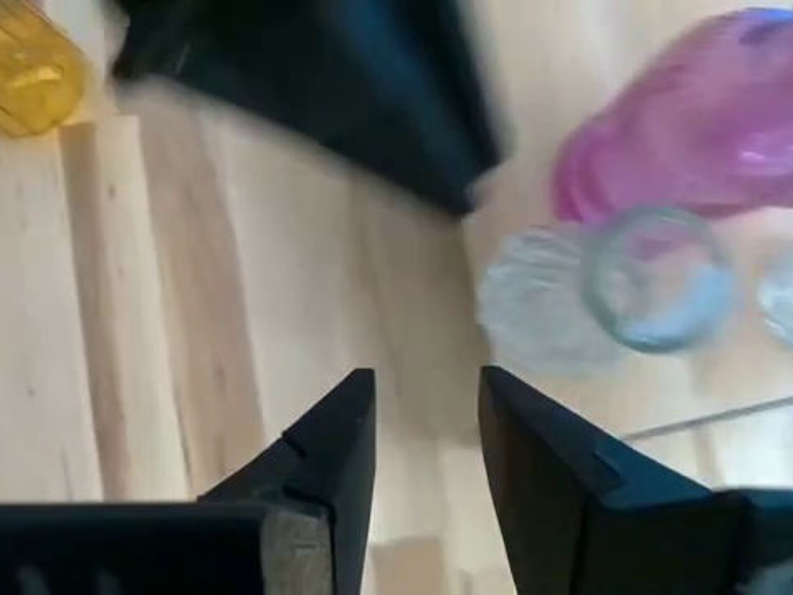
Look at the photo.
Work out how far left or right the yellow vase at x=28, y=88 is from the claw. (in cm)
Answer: left 18.4 centimeters
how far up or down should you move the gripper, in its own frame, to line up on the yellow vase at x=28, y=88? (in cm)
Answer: up 6.0 centimeters
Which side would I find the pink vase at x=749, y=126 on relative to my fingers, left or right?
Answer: right
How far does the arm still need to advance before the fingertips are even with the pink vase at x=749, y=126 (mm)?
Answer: 67 millimeters
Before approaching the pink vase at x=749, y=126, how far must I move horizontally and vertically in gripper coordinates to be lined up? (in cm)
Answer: right 9.7 centimeters, up 4.8 centimeters
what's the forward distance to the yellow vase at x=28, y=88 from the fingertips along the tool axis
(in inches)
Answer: 7.3 inches
